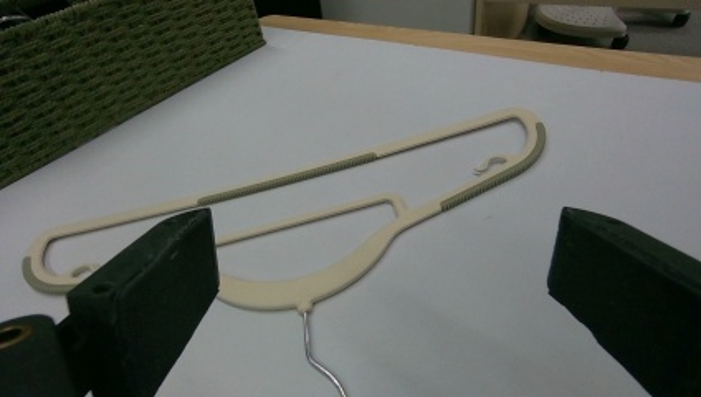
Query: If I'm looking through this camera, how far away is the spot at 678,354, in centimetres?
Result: Somewhere near 6 centimetres.
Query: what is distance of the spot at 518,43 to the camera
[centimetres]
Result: Somewhere near 44 centimetres.
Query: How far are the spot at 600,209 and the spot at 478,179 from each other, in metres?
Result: I'd say 0.07 metres.
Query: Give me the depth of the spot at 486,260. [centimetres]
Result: Estimated at 21 centimetres.
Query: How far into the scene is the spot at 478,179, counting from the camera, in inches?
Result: The depth is 10 inches.
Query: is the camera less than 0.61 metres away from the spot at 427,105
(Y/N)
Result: Y.
